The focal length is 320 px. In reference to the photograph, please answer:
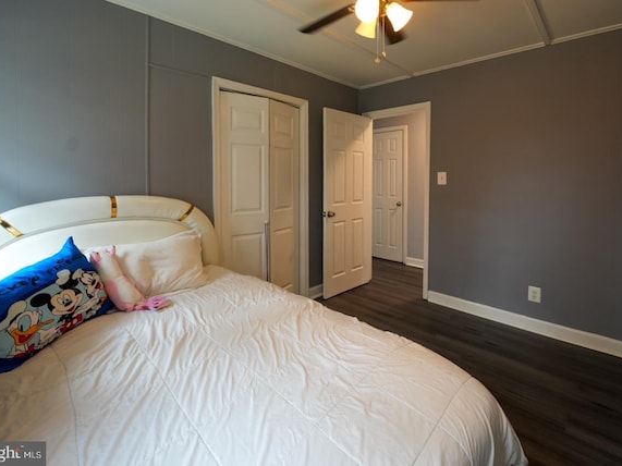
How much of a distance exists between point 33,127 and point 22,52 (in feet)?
1.35

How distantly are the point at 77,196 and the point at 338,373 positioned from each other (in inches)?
78.1

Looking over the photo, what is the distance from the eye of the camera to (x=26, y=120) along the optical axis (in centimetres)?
190

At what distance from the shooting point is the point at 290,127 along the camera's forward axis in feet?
10.7

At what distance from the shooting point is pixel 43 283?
1.40 m

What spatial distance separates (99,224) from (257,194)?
4.30 feet

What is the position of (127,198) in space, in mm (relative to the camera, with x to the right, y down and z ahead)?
(-1220, -229, 2183)

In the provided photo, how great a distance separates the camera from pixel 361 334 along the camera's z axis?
1.37 meters

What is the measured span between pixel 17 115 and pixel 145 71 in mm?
810

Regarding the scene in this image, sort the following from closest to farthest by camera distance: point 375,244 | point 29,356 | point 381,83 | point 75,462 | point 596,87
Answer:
point 75,462, point 29,356, point 596,87, point 381,83, point 375,244

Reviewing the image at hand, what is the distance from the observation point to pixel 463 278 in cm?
325

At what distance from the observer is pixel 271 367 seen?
115 cm

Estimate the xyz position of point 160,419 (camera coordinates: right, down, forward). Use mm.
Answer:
(-420, 524, 914)

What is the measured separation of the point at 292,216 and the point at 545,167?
7.63 ft

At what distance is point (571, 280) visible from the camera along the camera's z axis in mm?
2607

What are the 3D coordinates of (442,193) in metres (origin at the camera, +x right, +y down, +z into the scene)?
(1.39, -0.42, 3.36)

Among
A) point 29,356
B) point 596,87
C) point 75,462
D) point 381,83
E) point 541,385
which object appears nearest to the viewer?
point 75,462

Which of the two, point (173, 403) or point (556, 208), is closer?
point (173, 403)

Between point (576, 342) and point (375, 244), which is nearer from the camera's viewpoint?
point (576, 342)

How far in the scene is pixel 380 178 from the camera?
5.42 m

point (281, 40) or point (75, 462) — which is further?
point (281, 40)

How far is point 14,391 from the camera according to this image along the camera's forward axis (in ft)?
3.47

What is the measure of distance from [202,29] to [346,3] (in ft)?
3.82
